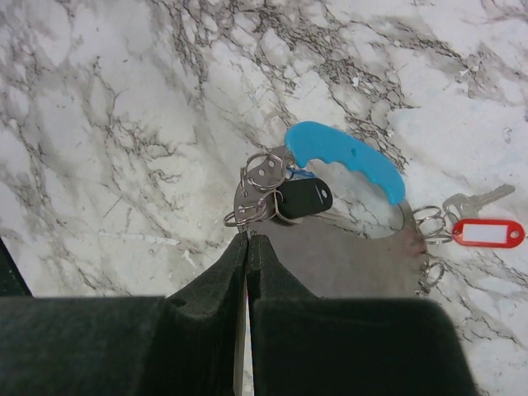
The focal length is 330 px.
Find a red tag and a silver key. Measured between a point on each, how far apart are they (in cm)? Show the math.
Red tag: pixel (484, 233), depth ≈ 25.3 cm
Silver key: pixel (468, 206), depth ≈ 25.8 cm
Gap across the image ≈ 2.3 cm
Depth gap = 25.8 - 25.3 = 0.5 cm
Total distance = sqrt(gap across the image^2 + depth gap^2) = sqrt(2.3^2 + 0.5^2) = 2.4 cm
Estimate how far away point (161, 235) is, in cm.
32.0
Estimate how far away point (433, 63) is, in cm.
27.2
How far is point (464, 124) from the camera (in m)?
0.263
